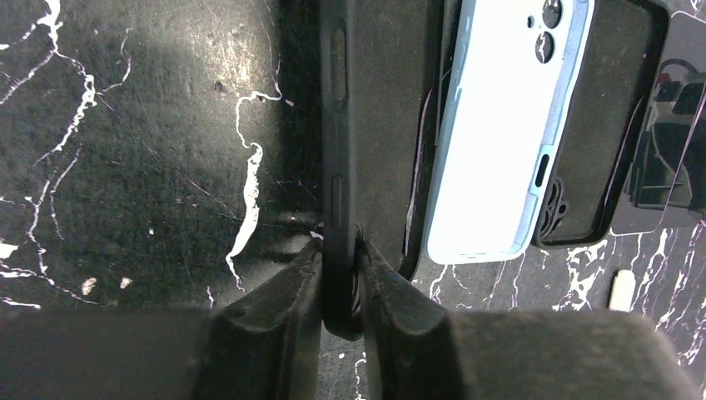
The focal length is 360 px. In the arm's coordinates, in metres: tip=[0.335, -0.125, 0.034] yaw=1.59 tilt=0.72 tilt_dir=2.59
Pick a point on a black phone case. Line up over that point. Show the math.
Black phone case: pixel (628, 27)
Where the gripper would land: (340, 246)
Gap right in the picture: about 0.192 m
Gap up in the picture: about 0.100 m
Picture right, in the arm's axes = (cos(yaw), sin(yaw)) = (cos(1.59), sin(1.59)) = (-0.019, 1.000)
Picture up, in the arm's axes = (-sin(yaw), cos(yaw)) = (-1.000, -0.019)
Move = gap right * picture right + gap up * picture up = 0.192 * (-0.019, 1.000) + 0.100 * (-1.000, -0.019) = (-0.104, 0.190) m
Target = tip + move = (0.335, -0.125) + (-0.104, 0.190) = (0.231, 0.065) m
Distance to move = sqrt((-0.104)^2 + 0.190^2) = 0.217 m
Lined up before the move (within 0.02 m)? 0.217 >= 0.02, so no
